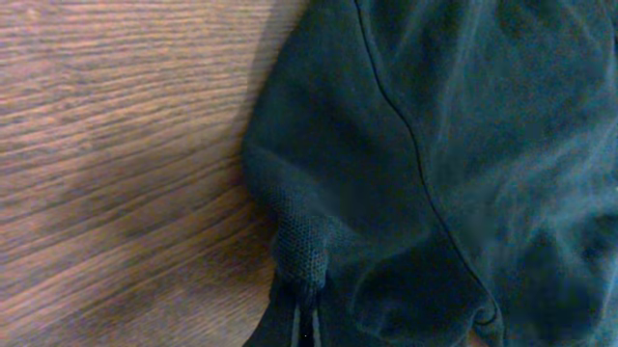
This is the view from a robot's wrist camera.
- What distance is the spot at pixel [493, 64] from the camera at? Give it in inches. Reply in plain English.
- The distance from the camera to the spot at pixel [493, 64] is 8.3in.
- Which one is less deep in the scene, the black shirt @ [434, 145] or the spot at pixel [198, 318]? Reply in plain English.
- Between the black shirt @ [434, 145] and the spot at pixel [198, 318], the one closer to the camera is the spot at pixel [198, 318].
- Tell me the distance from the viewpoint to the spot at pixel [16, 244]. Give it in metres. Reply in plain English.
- The estimated depth of the spot at pixel [16, 244] from the camera is 0.084m.
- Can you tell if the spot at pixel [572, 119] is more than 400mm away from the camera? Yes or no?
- No.
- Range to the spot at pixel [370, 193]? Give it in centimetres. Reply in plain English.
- The z-distance from the camera to the spot at pixel [370, 193] is 15.2cm.
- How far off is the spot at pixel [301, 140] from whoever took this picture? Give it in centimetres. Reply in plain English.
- The depth of the spot at pixel [301, 140] is 13.6cm.
